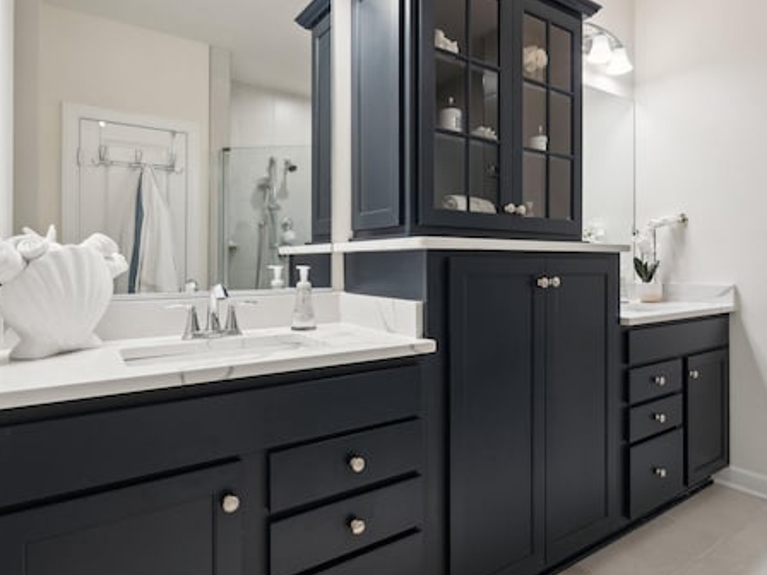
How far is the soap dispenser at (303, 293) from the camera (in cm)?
161.9
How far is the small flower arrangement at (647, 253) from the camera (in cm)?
283.5
